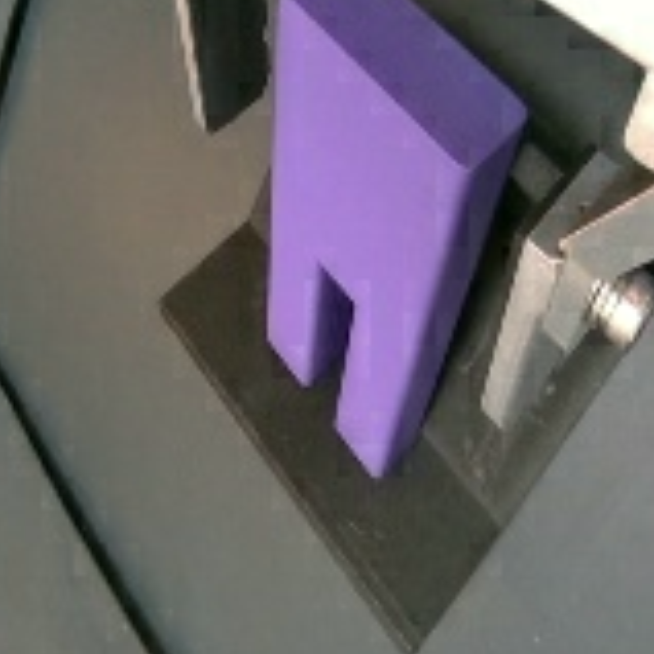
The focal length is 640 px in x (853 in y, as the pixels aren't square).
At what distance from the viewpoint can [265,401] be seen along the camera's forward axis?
0.678 ft

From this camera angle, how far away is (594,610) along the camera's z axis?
18.7 cm

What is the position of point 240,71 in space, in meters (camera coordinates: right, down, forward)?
(-0.021, -0.046, 0.155)

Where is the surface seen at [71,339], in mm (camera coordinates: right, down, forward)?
(-122, 4, 305)

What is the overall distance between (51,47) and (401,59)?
23.0 cm

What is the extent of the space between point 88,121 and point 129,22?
0.132ft

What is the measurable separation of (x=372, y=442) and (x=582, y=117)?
0.297ft

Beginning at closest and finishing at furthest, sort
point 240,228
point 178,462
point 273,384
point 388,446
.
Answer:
point 388,446 < point 273,384 < point 240,228 < point 178,462

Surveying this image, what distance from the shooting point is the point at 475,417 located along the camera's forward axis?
19.5cm

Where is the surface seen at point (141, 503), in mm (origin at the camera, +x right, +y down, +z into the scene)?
(-84, 60, 288)

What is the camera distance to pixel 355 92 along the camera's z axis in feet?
0.419

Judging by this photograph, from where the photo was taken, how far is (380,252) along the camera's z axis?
144 millimetres

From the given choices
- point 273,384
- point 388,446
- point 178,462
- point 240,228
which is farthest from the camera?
point 178,462

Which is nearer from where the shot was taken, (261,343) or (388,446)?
(388,446)

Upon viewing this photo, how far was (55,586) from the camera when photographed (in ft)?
0.962

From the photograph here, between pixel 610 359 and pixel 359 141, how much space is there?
89 mm

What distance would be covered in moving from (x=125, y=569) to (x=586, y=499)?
209 millimetres

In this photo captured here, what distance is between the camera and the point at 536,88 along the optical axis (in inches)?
7.32

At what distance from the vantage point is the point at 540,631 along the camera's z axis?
0.196m

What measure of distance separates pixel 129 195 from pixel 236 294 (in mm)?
84

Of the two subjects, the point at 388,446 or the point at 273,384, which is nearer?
the point at 388,446

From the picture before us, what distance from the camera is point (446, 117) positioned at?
12.0 cm
